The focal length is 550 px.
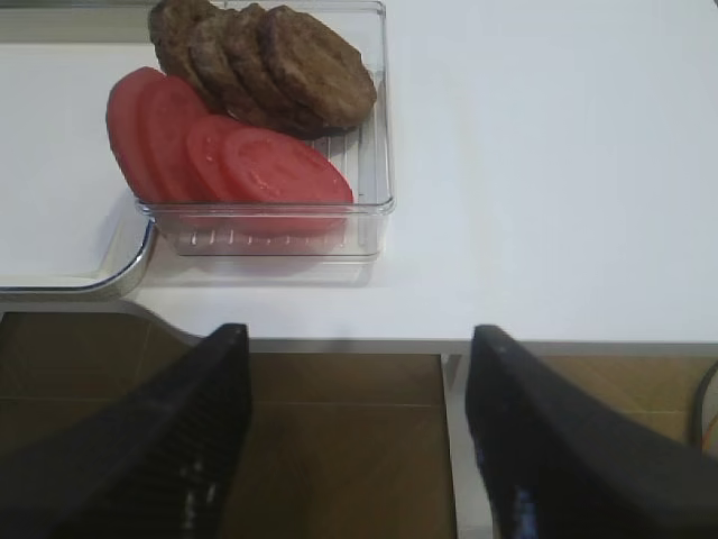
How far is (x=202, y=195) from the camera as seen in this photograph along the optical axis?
0.930 feet

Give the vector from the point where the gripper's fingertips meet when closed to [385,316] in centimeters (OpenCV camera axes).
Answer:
(1.3, 1.0, 17.7)

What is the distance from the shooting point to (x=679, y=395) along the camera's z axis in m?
1.10

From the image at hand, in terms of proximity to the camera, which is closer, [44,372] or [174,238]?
[174,238]

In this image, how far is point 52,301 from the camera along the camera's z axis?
0.29 m

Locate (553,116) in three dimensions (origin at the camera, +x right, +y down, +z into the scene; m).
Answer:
(0.136, -0.097, 0.390)

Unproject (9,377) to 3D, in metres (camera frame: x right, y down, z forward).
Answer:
(-0.699, 0.248, 1.095)

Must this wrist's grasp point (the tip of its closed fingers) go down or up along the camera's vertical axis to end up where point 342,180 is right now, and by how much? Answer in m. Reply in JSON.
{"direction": "up", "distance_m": 0.068}

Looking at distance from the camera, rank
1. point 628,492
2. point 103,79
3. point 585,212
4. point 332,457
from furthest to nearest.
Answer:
point 332,457
point 103,79
point 585,212
point 628,492

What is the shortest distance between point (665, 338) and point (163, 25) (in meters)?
0.34

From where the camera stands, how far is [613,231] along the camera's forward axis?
33.7 cm

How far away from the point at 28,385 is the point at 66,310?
0.95 m

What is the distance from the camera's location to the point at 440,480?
38.88 inches

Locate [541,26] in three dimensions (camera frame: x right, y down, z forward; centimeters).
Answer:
(14.5, -18.3, 44.8)

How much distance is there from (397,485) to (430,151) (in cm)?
78.2

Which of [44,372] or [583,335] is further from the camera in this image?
[44,372]

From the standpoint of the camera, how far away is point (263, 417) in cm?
104.6

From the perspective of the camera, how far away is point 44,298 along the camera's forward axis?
0.28 metres

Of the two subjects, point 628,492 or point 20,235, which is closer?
point 628,492

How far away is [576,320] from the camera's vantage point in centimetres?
30.4

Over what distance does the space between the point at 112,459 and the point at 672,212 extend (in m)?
0.36

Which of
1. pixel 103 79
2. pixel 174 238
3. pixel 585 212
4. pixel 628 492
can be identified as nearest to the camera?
pixel 628 492

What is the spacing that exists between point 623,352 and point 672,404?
3.082ft

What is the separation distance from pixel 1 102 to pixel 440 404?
2.887ft

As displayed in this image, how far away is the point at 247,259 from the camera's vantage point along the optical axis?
315 millimetres

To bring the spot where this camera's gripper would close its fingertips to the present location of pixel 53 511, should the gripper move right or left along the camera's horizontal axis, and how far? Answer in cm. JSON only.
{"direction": "left", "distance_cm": 3.0}

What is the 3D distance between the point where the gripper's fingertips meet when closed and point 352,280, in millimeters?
189
